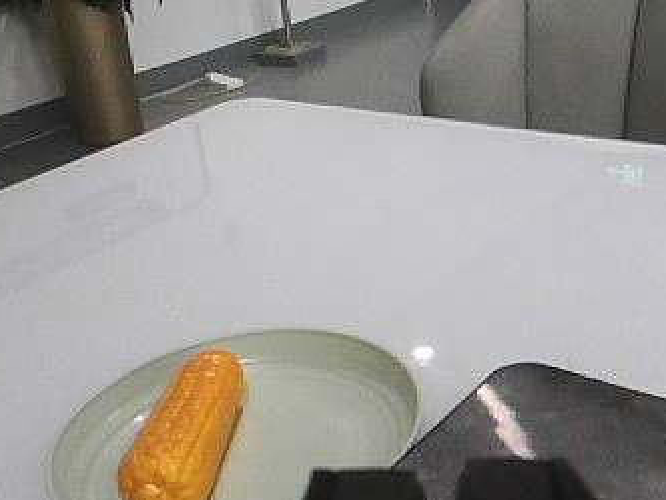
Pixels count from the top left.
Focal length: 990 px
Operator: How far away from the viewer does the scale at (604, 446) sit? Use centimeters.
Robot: 45.2 cm.
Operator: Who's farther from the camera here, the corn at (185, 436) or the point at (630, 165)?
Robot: The point at (630, 165).
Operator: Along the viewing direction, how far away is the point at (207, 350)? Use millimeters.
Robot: 588 mm.
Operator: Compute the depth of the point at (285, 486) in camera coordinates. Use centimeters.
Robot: 51.1 cm.
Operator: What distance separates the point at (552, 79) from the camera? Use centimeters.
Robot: 123.9 cm.
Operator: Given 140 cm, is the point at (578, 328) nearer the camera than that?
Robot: Yep.
